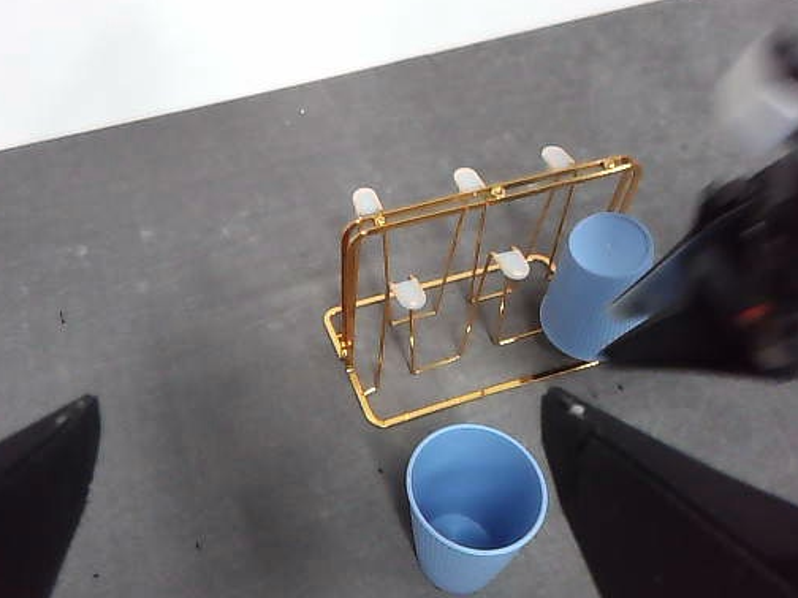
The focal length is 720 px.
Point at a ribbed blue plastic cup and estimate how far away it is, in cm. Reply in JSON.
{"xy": [475, 483], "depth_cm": 49.7}
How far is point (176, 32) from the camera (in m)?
0.800
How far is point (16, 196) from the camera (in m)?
0.780
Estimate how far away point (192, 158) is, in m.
0.817
